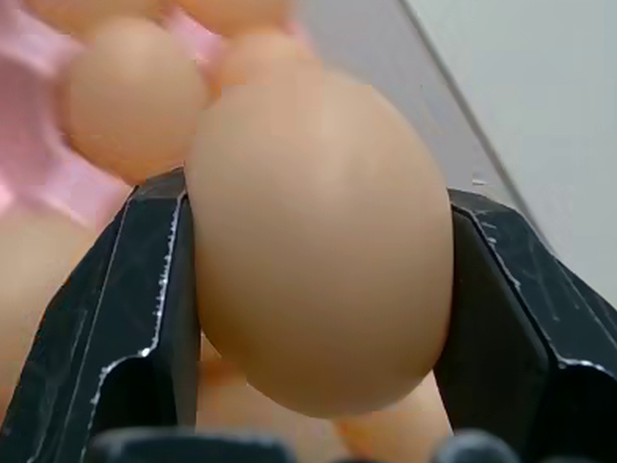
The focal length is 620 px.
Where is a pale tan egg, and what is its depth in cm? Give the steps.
Location: (319, 195)
Opposite edges: (307, 70), (338, 417)
Span in pixels = sqrt((338 - 307)^2 + (417 - 70)^2) = 348 px
True span: about 4.7 cm
Depth = focal length * true span / span in pixels = 620 * 4.7 / 348 = 8.4 cm
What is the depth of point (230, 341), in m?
0.081
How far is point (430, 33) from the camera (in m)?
0.311
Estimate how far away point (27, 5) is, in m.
0.181
